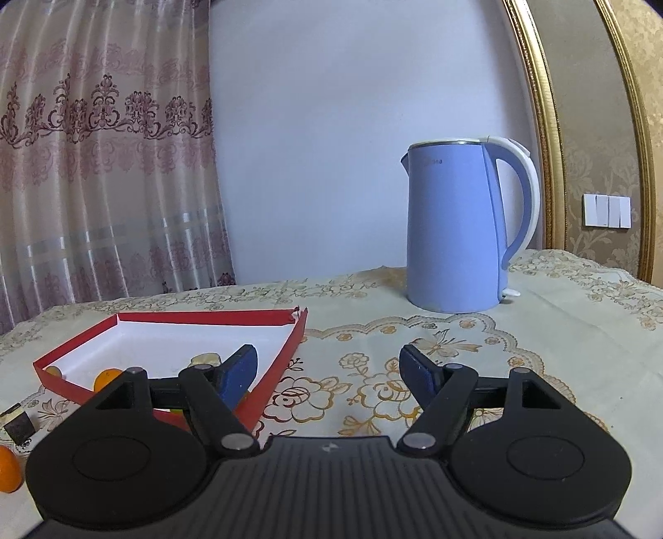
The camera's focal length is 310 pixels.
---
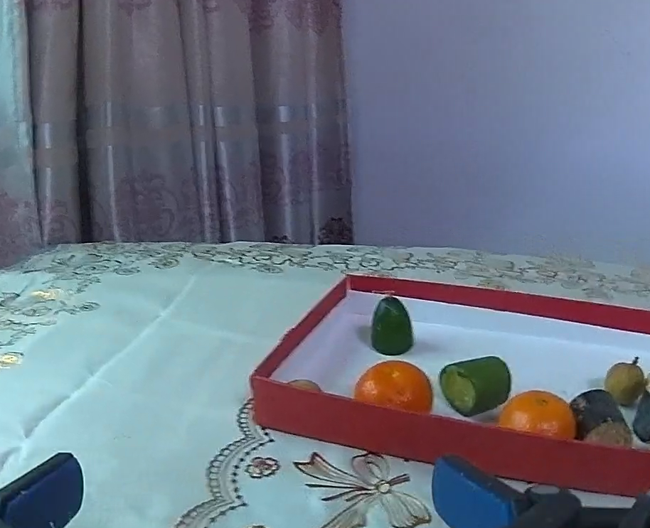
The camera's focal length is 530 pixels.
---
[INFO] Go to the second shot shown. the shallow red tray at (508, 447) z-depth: 23.6 centimeters.
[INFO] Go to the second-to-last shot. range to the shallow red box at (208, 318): 38.4 centimeters.
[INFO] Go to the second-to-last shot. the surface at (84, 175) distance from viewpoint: 78.1 centimeters.
